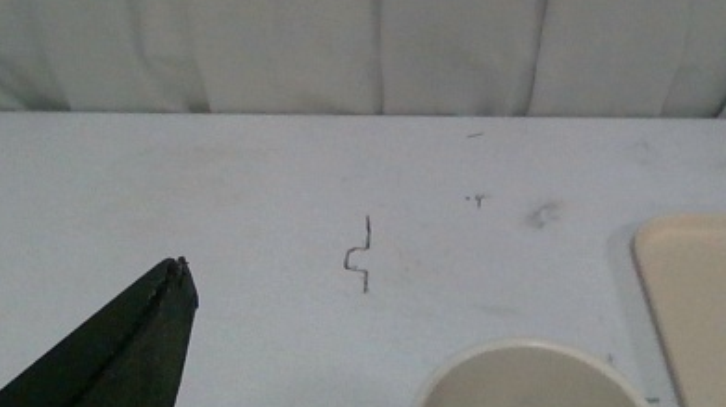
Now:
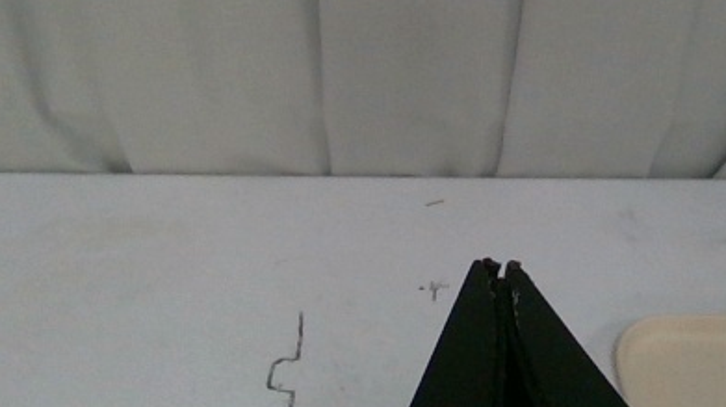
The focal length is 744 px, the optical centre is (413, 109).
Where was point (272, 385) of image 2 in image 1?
[348, 266]
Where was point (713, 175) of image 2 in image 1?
[718, 114]
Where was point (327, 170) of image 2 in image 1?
[380, 109]
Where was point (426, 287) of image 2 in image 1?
[471, 197]
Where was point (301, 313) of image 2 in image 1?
[367, 216]
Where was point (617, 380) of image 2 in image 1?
[635, 263]
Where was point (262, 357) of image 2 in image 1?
[338, 247]
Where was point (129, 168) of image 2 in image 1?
[208, 108]
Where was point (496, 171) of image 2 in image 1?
[528, 110]
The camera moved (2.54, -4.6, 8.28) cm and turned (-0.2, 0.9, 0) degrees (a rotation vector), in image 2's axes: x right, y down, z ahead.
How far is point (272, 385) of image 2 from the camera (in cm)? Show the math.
Same point in image 1: (348, 266)
Lens distortion: small
With the camera's turn undone = (348, 266) rotated by (0.2, -0.9, 0) degrees = (336, 264)
Disparity in y = 264 - 385 = -121 px
Pixels from centre = 264 - 109 = 155 px
Depth = (focal length * move down - pixels from centre * move ahead) / disparity = (744 * (-4.6) - 155 * 8.28) / (-121) = (-3422.4 - 1283.4) / (-121) = -4705.8 / (-121) = 38.9 cm
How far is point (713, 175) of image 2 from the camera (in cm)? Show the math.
Same point in image 1: (718, 114)
Lens distortion: small
With the camera's turn undone = (718, 114) rotated by (0.2, -0.9, 0) degrees = (704, 111)
Disparity in y = 111 - 175 = -64 px
Pixels from centre = 111 - 109 = 2 px
Depth = (focal length * move down - pixels from centre * move ahead) / disparity = (744 * (-4.6) - 2 * 8.28) / (-64) = (-3422.4 - 16.56) / (-64) = -3438.96 / (-64) = 53.7 cm
